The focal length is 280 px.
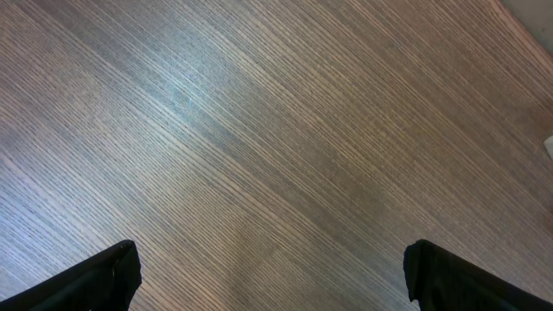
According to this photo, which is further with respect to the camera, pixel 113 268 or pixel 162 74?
pixel 162 74

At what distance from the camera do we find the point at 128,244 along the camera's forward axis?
3.51 inches

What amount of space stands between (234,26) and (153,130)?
0.11 meters

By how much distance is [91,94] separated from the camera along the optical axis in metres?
0.22

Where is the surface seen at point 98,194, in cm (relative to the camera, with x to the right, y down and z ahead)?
(-13.9, 3.0, 21.5)

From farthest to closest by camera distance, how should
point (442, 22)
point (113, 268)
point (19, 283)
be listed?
point (442, 22)
point (19, 283)
point (113, 268)

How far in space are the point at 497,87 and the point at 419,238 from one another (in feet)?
0.49

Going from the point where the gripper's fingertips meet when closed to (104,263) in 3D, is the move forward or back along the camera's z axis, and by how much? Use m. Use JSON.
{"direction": "back", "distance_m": 0.019}

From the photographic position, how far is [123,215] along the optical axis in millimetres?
217

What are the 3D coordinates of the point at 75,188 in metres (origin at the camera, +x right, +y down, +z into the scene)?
(-0.156, 0.025, 0.214)

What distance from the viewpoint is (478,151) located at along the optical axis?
0.797 ft

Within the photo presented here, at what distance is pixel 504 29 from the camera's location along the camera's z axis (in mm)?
246

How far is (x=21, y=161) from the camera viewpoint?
0.21 meters

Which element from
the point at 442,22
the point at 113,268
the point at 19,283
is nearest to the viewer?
the point at 113,268

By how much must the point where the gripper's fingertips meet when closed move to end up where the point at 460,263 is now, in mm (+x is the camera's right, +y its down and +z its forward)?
(50, -5, -20)

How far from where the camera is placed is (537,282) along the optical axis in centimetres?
24.6

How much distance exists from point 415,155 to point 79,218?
0.28 meters

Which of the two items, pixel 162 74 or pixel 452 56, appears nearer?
pixel 162 74

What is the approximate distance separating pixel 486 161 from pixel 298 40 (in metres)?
0.19

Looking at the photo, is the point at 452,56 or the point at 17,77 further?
the point at 452,56

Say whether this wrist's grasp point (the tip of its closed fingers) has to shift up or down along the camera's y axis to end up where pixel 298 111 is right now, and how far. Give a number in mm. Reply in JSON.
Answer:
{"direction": "up", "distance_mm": 70}

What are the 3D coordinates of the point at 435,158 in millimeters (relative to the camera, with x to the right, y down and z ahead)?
(134, 2, 239)

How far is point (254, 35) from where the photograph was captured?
22.8 cm

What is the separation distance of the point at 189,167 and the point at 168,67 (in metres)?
0.08

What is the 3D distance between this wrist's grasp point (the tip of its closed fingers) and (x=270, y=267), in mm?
143

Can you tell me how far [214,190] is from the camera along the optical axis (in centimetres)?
22.3

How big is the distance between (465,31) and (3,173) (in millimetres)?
392
